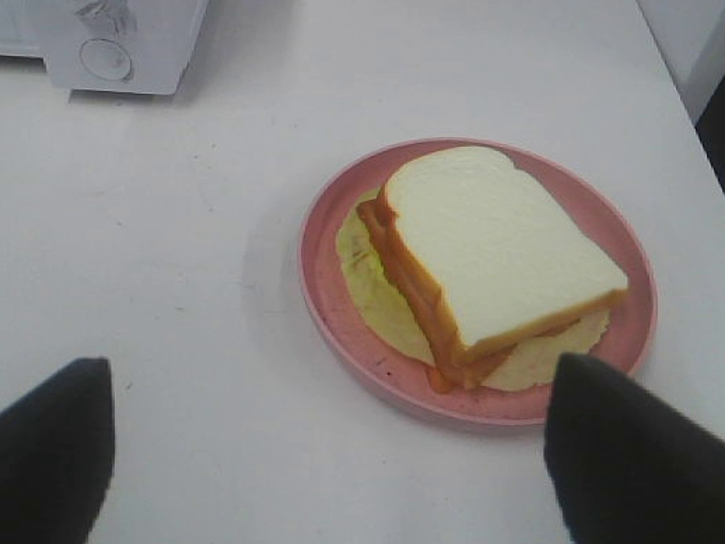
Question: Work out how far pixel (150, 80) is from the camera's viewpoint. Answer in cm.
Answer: around 50.0 cm

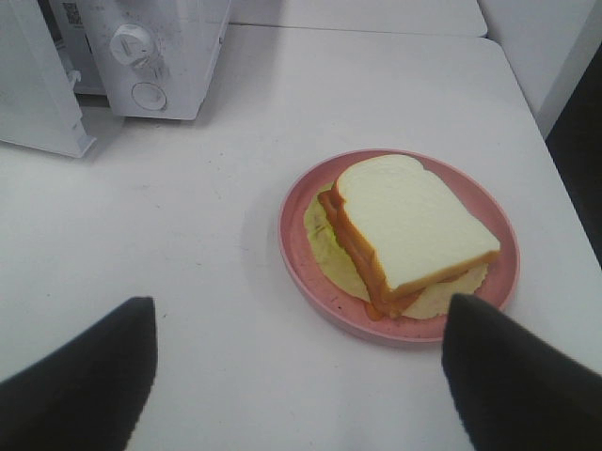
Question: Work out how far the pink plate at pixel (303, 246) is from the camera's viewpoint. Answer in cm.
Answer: around 41.6 cm

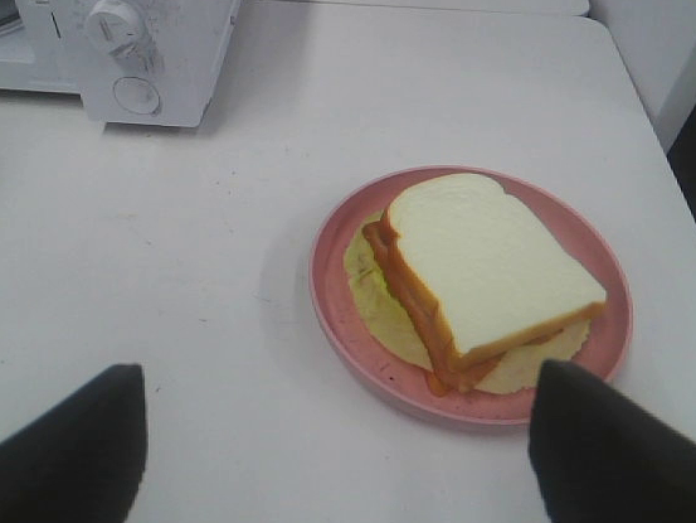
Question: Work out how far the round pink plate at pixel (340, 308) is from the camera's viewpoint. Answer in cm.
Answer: around 41.2 cm

